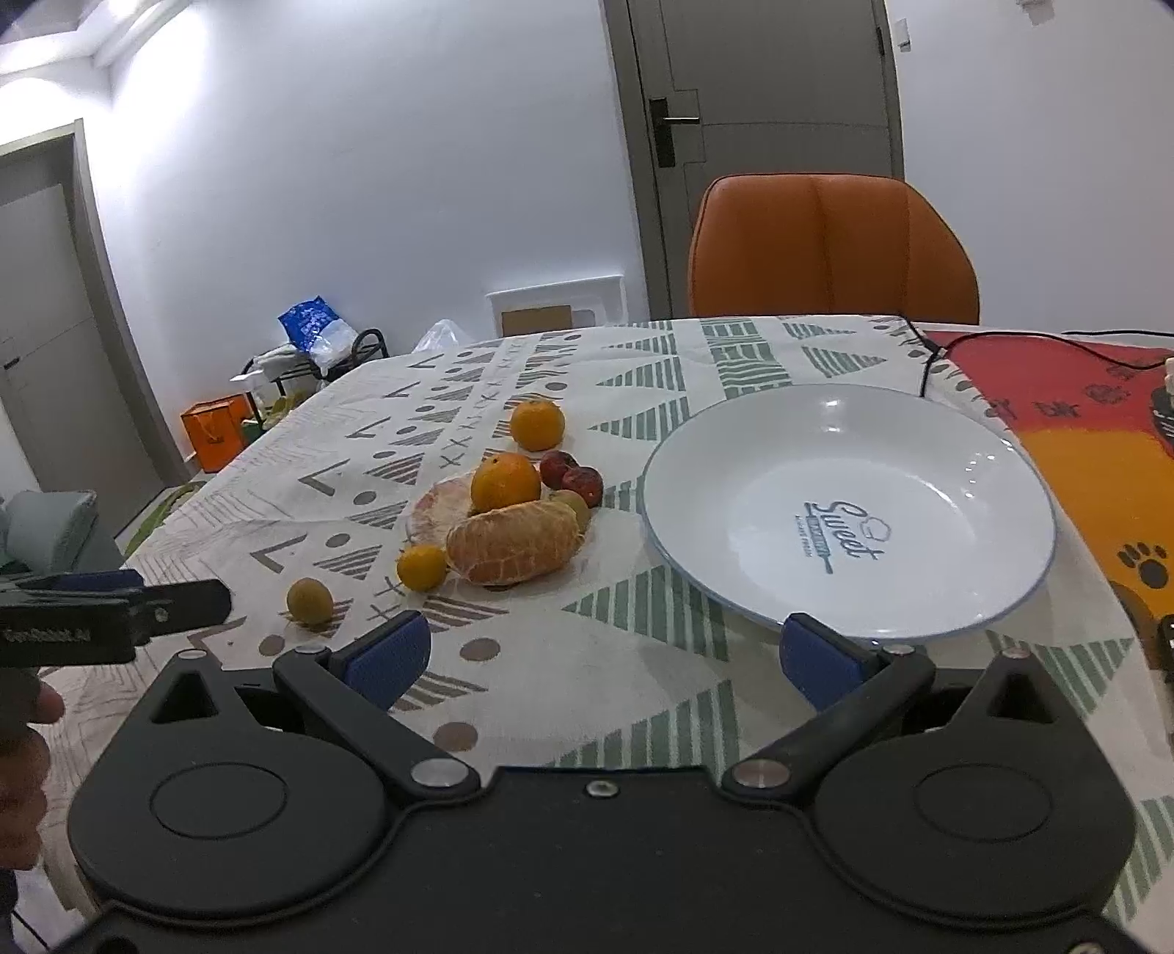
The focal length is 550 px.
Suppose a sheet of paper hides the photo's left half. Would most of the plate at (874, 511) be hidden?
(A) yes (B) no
B
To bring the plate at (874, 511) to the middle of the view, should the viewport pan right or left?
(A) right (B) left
A
